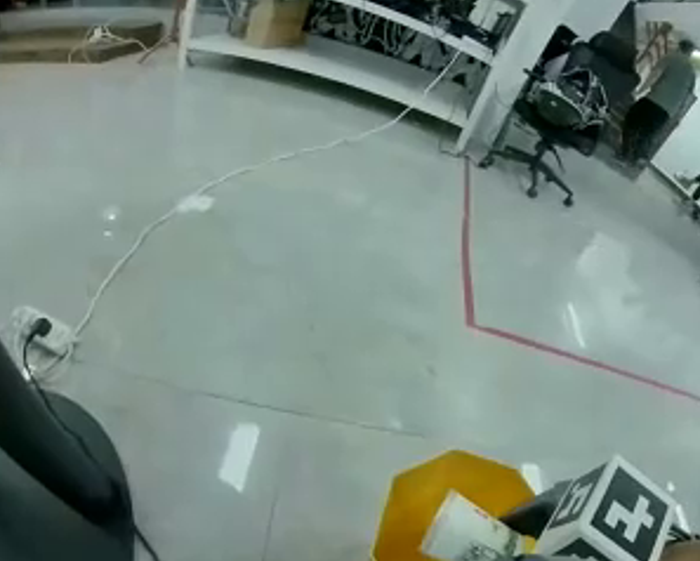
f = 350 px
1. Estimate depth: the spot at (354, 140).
189.8 centimetres
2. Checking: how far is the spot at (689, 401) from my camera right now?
92.4 centimetres
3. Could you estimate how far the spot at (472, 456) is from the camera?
38.4 centimetres
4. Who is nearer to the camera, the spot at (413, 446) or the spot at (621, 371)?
The spot at (413, 446)
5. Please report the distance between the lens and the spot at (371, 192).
150.4 centimetres
